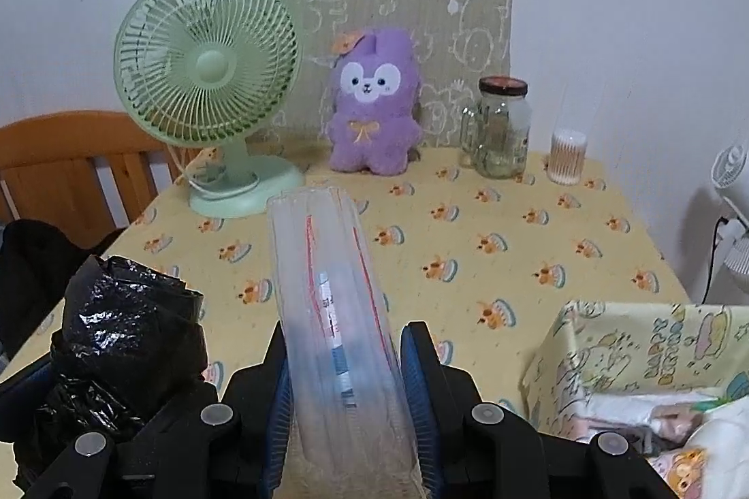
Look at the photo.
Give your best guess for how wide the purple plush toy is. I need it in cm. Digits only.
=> 11.7
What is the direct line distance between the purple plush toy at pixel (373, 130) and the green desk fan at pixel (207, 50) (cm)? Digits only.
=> 27.0
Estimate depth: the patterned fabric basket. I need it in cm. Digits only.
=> 22.8
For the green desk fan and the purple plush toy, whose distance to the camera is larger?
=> purple plush toy
